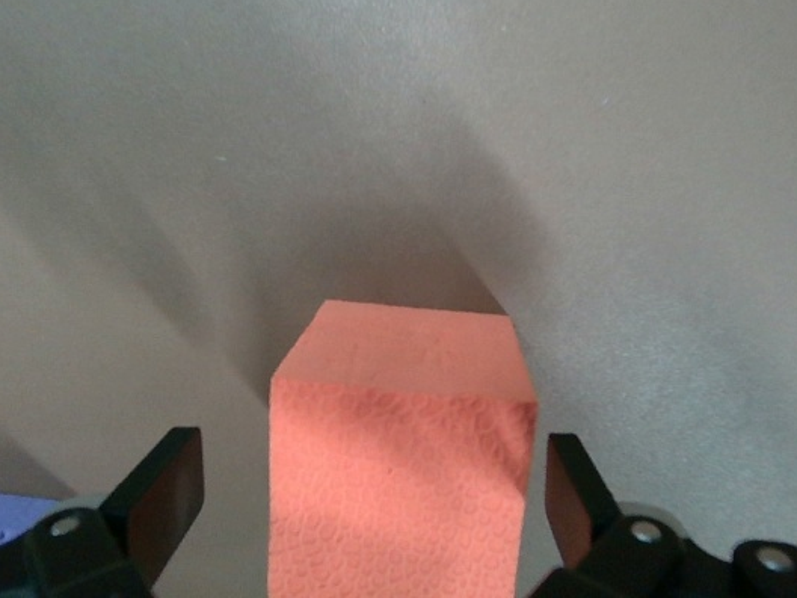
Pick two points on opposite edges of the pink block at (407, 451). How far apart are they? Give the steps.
Real size ≈ 5.8 cm
Endpoints: (271, 449), (531, 453)
Size in the image = sqrt((531 - 271)^2 + (453 - 449)^2) = 260 px
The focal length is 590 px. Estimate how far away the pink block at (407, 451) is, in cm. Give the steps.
Distance = focal length * real size / size in the image = 590 * 5.8 / 260 = 13.2 cm
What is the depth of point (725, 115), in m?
0.17
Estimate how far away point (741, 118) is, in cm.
17.1
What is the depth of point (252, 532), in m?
0.21
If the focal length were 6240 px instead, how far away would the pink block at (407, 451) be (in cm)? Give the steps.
Distance = focal length * real size / size in the image = 6240 * 5.8 / 260 = 139.2 cm
